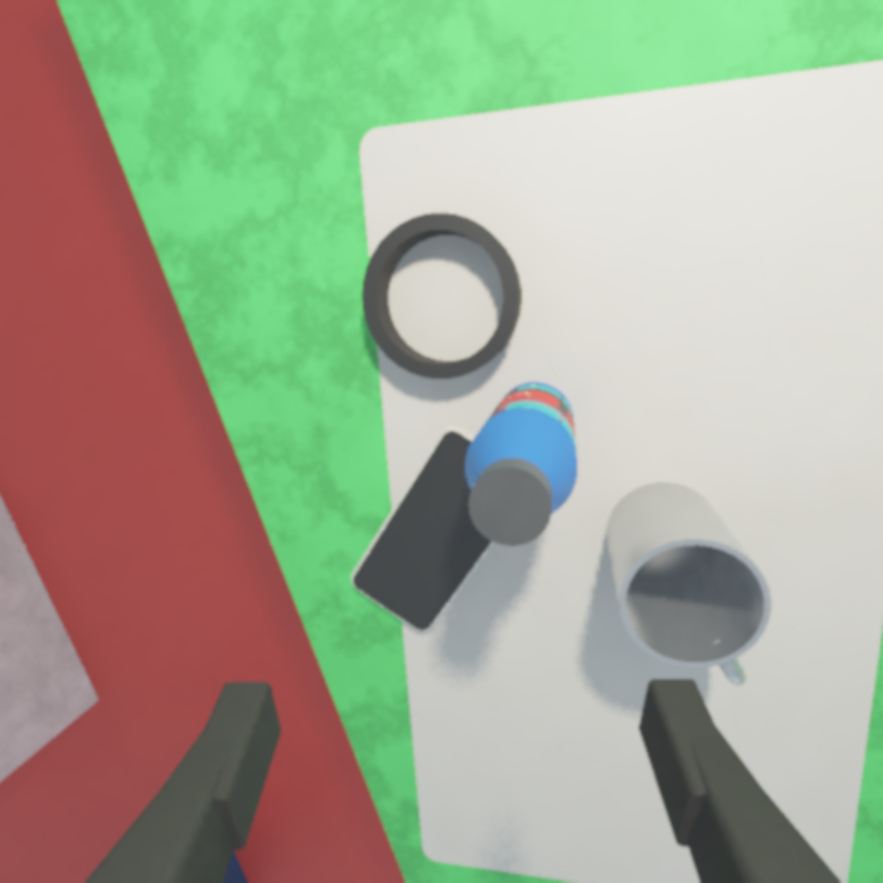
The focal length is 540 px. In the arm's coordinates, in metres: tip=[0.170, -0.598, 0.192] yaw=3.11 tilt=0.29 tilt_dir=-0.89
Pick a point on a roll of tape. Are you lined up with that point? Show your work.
Roll of tape: at (381, 291)
Where the gripper would land: (509, 521)
Error right in the image: about -0.092 m
Error up in the image: about 0.097 m
Image right, in the arm's axes = (cos(yaw), sin(yaw)) = (cos(3.11), sin(3.11)) = (-1.000, 0.032)
Image up, in the arm's axes = (-sin(yaw), cos(yaw)) = (-0.032, -1.000)
Move = error right * image right + error up * image up = -0.092 * (-1.000, 0.032) + 0.097 * (-0.032, -1.000) = (0.089, -0.100) m
Target = tip + move = (0.170, -0.598) + (0.089, -0.100) = (0.259, -0.698) m
Distance to move = sqrt(0.089^2 + (-0.100)^2) = 0.134 m
Lined up (within 0.02 m)? 0.134 >= 0.02, so no
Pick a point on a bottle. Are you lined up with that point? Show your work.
Bottle: at (516, 482)
Where the gripper would land: (509, 521)
Error right in the image: about 0.004 m
Error up in the image: about 0.026 m
Image right, in the arm's axes = (cos(yaw), sin(yaw)) = (cos(3.11), sin(3.11)) = (-1.000, 0.032)
Image up, in the arm's axes = (-sin(yaw), cos(yaw)) = (-0.032, -1.000)
Move = error right * image right + error up * image up = 0.004 * (-1.000, 0.032) + 0.026 * (-0.032, -1.000) = (-0.005, -0.026) m
Target = tip + move = (0.170, -0.598) + (-0.005, -0.026) = (0.165, -0.624) m
Distance to move = sqrt((-0.005)^2 + (-0.026)^2) = 0.026 m
Lined up (within 0.02 m)? 0.026 >= 0.02, so no
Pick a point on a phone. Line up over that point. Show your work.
Phone: at (425, 539)
Where the gripper would land: (509, 521)
Error right in the image: about -0.069 m
Error up in the image: about -0.068 m
Image right, in the arm's axes = (cos(yaw), sin(yaw)) = (cos(3.11), sin(3.11)) = (-1.000, 0.032)
Image up, in the arm's axes = (-sin(yaw), cos(yaw)) = (-0.032, -1.000)
Move = error right * image right + error up * image up = -0.069 * (-1.000, 0.032) + (-0.068) * (-0.032, -1.000) = (0.071, 0.066) m
Target = tip + move = (0.170, -0.598) + (0.071, 0.066) = (0.241, -0.532) m
Distance to move = sqrt(0.071^2 + 0.066^2) = 0.097 m
Lined up before moving (within 0.02 m)? 0.097 >= 0.02, so no
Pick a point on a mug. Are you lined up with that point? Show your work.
Mug: at (685, 584)
Where the gripper would land: (509, 521)
Error right in the image: about 0.101 m
Error up in the image: about -0.083 m
Image right, in the arm's axes = (cos(yaw), sin(yaw)) = (cos(3.11), sin(3.11)) = (-1.000, 0.032)
Image up, in the arm's axes = (-sin(yaw), cos(yaw)) = (-0.032, -1.000)
Move = error right * image right + error up * image up = 0.101 * (-1.000, 0.032) + (-0.083) * (-0.032, -1.000) = (-0.098, 0.086) m
Target = tip + move = (0.170, -0.598) + (-0.098, 0.086) = (0.072, -0.512) m
Distance to move = sqrt((-0.098)^2 + 0.086^2) = 0.130 m
Lined up (within 0.02 m)? 0.130 >= 0.02, so no
